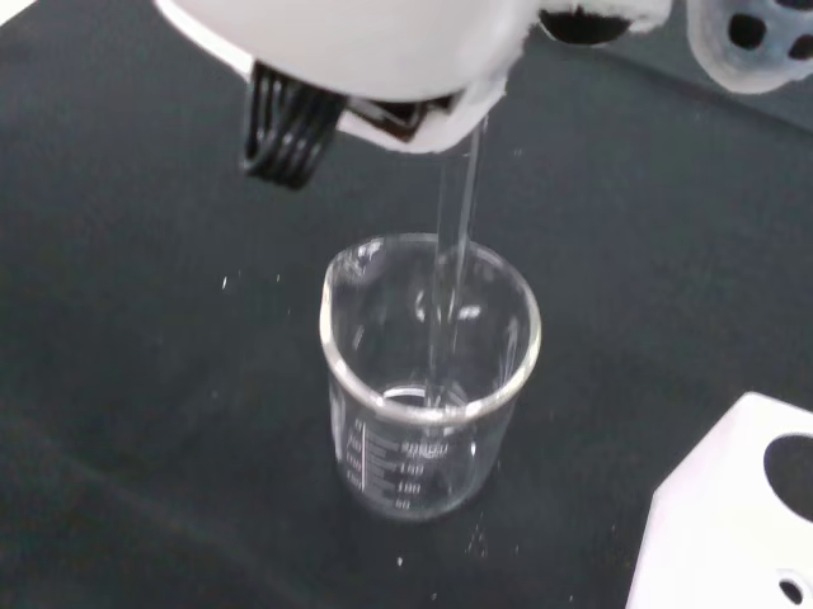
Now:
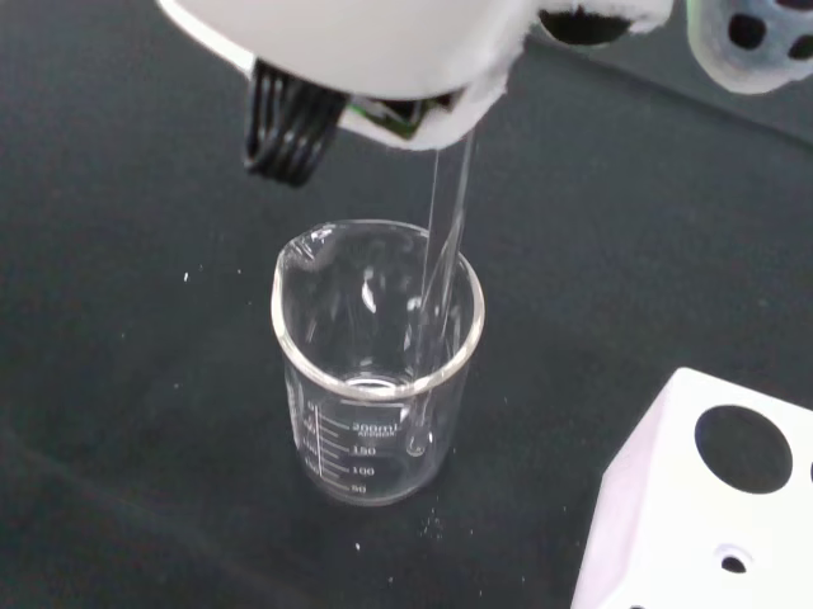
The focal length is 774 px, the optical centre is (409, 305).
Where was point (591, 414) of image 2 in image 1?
[639, 429]
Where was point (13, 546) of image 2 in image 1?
[51, 556]
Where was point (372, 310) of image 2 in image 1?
[418, 321]
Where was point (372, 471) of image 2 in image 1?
[418, 488]
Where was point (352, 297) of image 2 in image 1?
[398, 309]
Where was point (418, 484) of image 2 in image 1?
[462, 500]
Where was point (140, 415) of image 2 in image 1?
[179, 423]
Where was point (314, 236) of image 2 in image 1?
[361, 251]
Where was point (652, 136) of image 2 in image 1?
[699, 140]
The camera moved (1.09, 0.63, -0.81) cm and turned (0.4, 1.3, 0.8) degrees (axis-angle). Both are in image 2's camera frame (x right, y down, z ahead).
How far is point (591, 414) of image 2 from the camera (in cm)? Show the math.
Match in image 1: (639, 429)
Lens distortion: small
Without the rotation = (639, 429) rotated by (-0.4, -1.3, -0.8) degrees = (622, 431)
Disparity in x = 622 − 591 = 31 px
Pixels from centre = 622 − 409 = 213 px
Depth = (focal length × move right − pixels from centre × move ahead) ÷ disparity = (774 × 1.09 − 213 × (-0.81)) ÷ 31 = (843.66 − (-172.53)) ÷ 31 = 1016.19 ÷ 31 = 32.8 cm
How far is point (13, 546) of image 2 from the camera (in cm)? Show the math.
Match in image 1: (51, 556)
Lens distortion: small
Without the rotation = (51, 556) rotated by (-0.4, -1.3, -0.8) degrees = (32, 570)
Disparity in y = 570 − 546 = 24 px
Pixels from centre = 570 − 305 = 265 px
Depth = (focal length × move down − pixels from centre × move ahead) ÷ disparity = (774 × 0.63 − 265 × (-0.81)) ÷ 24 = (487.62 − (-214.65)) ÷ 24 = 702.27 ÷ 24 = 29.3 cm
